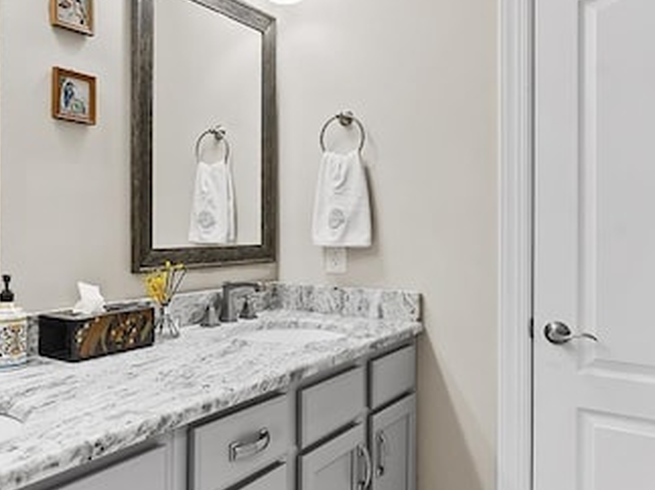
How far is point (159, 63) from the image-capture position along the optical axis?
1947 mm

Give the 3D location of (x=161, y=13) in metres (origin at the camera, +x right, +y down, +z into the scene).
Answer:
(-0.51, -0.70, 1.96)

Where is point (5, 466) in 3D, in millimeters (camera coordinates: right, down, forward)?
(-424, 293, 809)

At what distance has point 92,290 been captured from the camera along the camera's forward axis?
1.61 meters

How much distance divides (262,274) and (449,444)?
86 cm

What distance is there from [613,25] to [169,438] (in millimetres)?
1613

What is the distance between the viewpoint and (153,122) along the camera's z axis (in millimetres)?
1919

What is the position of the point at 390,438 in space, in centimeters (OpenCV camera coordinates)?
(18, 58, 203)

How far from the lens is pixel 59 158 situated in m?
1.60

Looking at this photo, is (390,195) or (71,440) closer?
(71,440)

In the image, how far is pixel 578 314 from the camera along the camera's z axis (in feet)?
6.54

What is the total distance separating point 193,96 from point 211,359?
3.09ft

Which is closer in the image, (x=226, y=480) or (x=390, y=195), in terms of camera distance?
(x=226, y=480)

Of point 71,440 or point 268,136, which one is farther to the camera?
point 268,136

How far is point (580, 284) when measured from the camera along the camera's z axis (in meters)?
1.99

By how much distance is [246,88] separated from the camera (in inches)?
92.5

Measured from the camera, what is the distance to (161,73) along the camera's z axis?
1956mm

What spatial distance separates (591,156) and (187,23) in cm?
126

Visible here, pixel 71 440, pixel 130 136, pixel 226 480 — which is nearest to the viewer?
pixel 71 440

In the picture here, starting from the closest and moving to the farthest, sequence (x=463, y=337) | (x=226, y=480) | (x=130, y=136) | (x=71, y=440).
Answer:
1. (x=71, y=440)
2. (x=226, y=480)
3. (x=130, y=136)
4. (x=463, y=337)

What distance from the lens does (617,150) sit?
194 cm

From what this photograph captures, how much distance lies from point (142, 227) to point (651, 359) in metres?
1.43

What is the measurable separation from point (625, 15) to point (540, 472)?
1.30 meters
